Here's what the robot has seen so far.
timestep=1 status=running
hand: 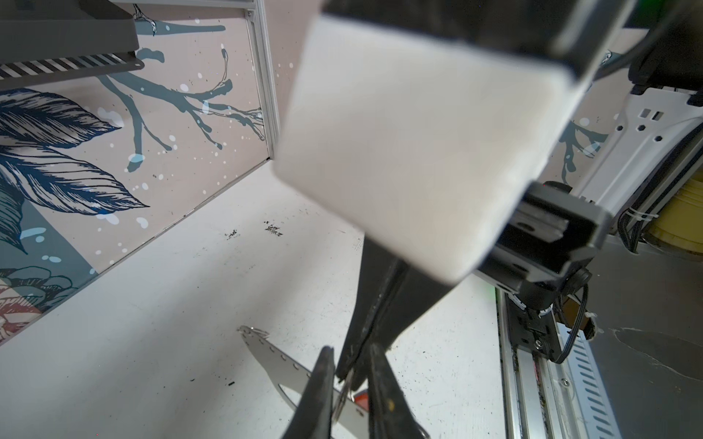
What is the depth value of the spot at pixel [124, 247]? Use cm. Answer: 53.5
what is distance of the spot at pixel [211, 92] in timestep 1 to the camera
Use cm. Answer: 64.2
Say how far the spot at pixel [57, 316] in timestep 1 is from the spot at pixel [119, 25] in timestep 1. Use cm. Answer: 44.0
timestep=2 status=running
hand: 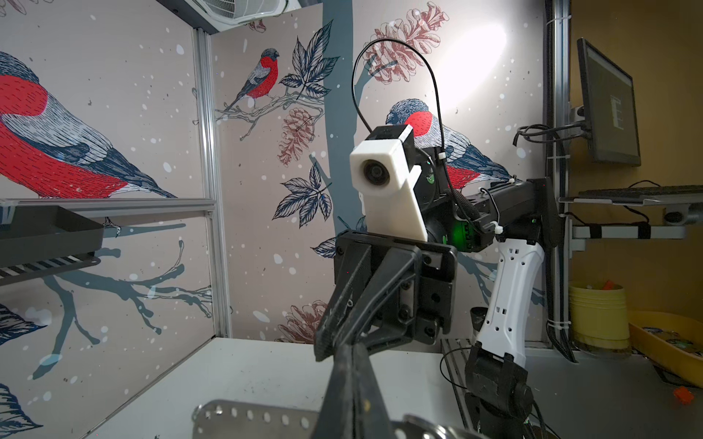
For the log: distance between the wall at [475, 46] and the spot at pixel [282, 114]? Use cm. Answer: 56.4
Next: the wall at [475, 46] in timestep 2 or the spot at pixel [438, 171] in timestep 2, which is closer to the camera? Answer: spot at pixel [438, 171] in timestep 2
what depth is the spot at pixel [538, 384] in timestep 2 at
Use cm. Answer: 54.5
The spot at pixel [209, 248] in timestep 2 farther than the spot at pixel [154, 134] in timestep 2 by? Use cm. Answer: 16.4
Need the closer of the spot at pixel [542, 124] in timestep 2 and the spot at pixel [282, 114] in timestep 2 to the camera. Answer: spot at pixel [542, 124] in timestep 2
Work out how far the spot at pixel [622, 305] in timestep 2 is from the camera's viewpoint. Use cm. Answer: 59.3
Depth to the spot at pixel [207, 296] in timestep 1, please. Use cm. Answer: 44.8
